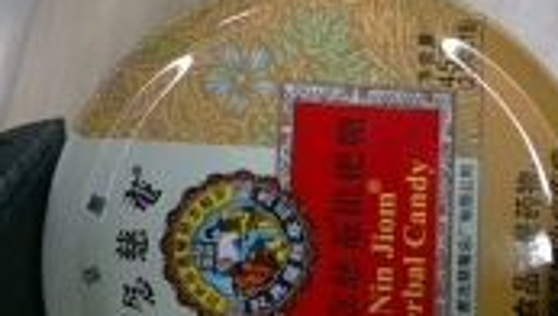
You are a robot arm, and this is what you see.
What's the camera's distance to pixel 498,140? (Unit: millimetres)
About 84 mm.
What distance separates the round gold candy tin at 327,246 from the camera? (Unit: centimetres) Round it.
About 8 cm.
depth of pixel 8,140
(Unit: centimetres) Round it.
About 9 cm.
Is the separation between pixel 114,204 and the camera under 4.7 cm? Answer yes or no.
No.
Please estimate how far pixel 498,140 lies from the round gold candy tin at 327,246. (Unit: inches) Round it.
About 1 in.
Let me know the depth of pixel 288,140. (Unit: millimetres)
About 83 mm.
